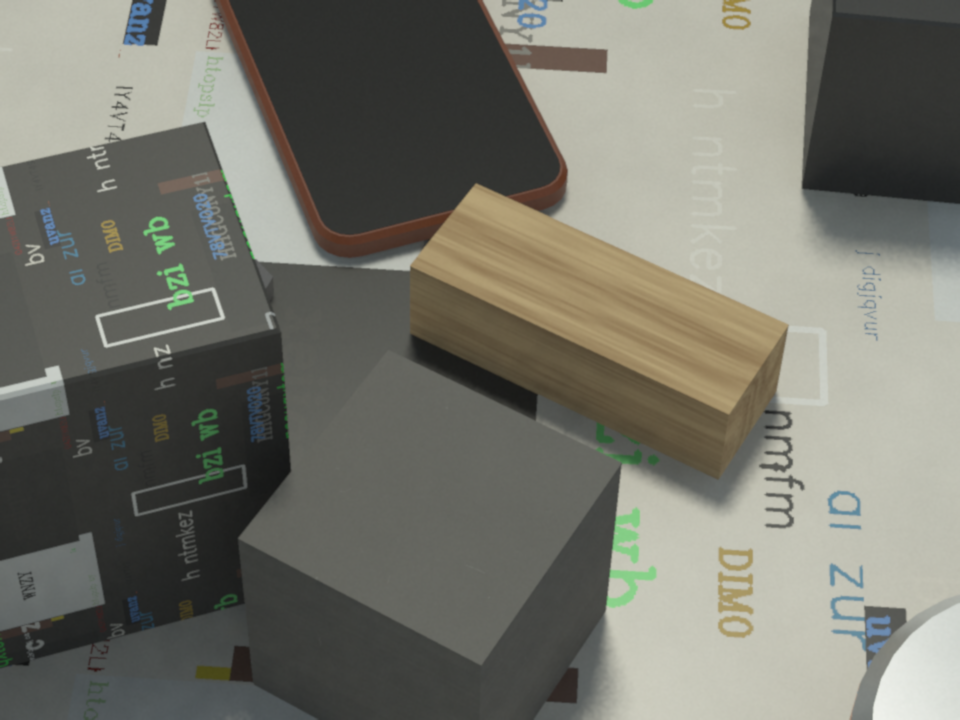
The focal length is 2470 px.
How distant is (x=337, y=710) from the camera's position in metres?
0.543

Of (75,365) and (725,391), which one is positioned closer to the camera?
(75,365)

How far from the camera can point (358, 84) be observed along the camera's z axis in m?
0.663

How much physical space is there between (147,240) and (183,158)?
24mm

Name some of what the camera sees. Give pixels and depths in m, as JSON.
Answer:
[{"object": "block", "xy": [597, 329], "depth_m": 0.589}]

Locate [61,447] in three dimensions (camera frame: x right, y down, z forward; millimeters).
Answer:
(-85, 18, 503)

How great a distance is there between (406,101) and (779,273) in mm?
110

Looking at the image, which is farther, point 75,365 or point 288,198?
point 288,198

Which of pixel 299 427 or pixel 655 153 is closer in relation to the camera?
pixel 299 427

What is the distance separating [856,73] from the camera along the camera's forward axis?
24.29 inches

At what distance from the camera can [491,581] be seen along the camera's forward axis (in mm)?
505

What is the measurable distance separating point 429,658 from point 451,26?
0.231 metres

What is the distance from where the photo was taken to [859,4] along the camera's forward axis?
604mm

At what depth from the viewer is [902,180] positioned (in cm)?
64.5

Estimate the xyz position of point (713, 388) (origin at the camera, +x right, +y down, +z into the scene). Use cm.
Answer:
(5.5, 0.7, 57.8)

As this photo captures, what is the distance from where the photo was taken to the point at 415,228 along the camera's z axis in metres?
0.633

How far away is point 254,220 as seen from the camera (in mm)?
643

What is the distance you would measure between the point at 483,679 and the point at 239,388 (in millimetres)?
78
